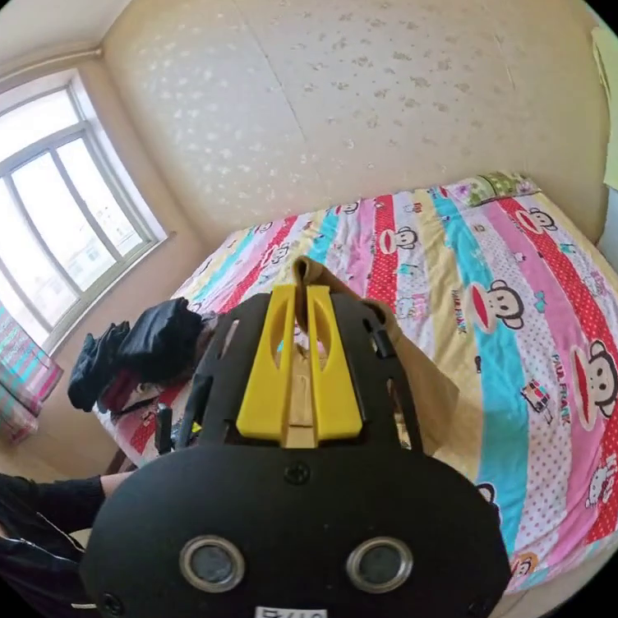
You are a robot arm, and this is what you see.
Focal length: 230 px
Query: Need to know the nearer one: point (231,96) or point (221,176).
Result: Point (231,96).
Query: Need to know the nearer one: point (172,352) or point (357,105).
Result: Point (172,352).
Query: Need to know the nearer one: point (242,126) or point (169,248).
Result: Point (242,126).
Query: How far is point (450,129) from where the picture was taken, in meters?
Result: Approx. 0.916 metres.
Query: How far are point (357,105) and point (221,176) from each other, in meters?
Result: Approx. 1.160 metres.
